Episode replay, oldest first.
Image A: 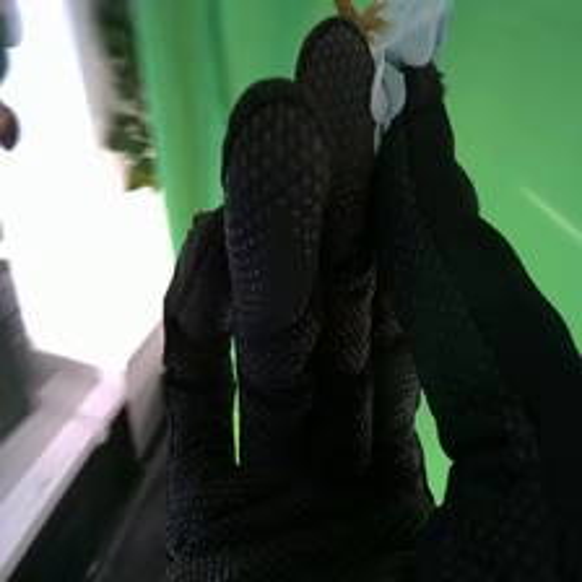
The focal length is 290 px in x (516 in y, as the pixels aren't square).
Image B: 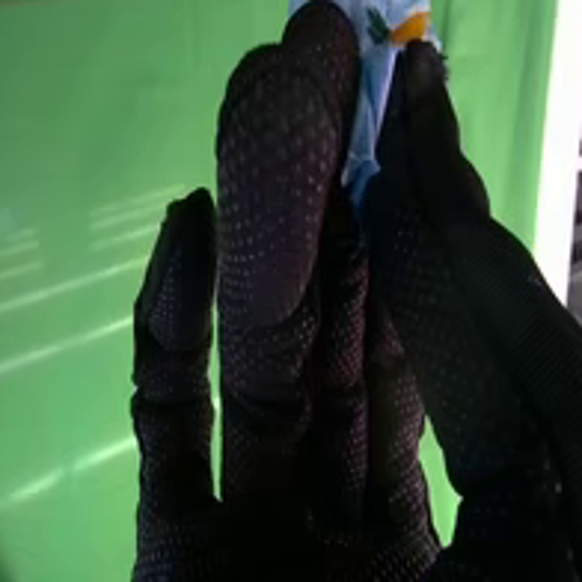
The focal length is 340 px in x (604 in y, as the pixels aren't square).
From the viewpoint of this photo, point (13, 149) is 31.2 centimeters away.
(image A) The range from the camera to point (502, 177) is 35.1 centimeters.
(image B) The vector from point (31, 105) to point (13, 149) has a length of 3.0 centimeters.
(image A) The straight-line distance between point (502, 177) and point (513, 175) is 1.0 centimeters.
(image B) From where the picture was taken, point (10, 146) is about 31.1 centimeters away.
